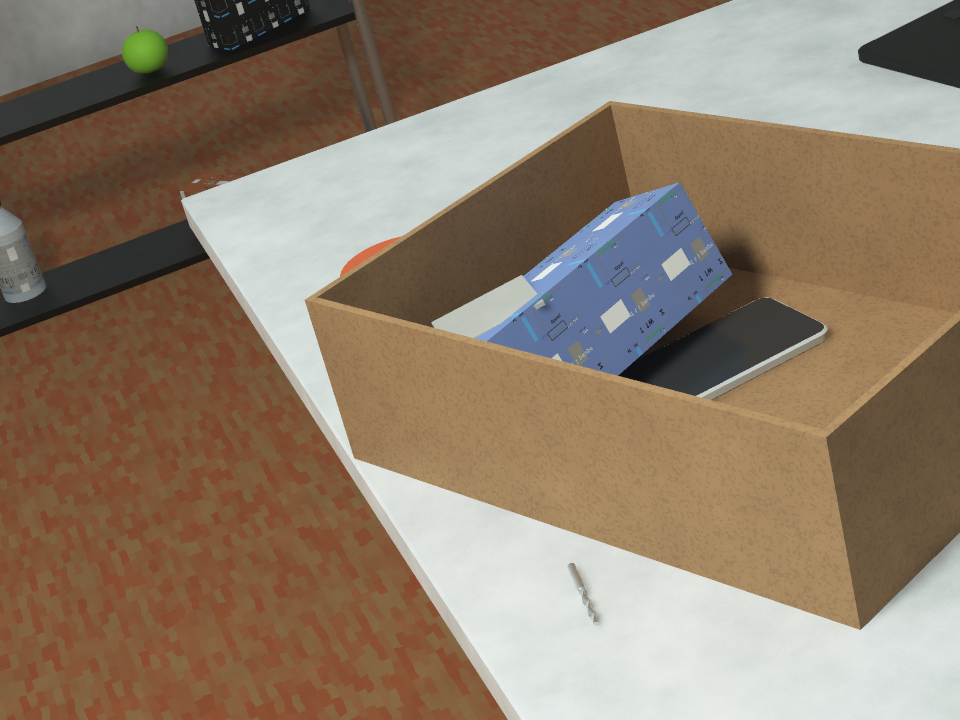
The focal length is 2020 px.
Report the depth value at the tile seen at [488, 309].
a) 6.7 meters b) 1.3 meters c) 2.2 meters d) 3.8 meters
b

Tell me if the phone seen at [730, 350] is beyond 0.56 meters from the camera.
a) Yes b) No
a

Any idea how far the surface at [382, 377] is from the surface at [716, 215]?
a) 1.5 meters b) 0.9 meters c) 0.3 meters d) 0.5 meters
c

Estimate depth: the surface at [383, 21].
a) 2.5 meters b) 4.1 meters
b

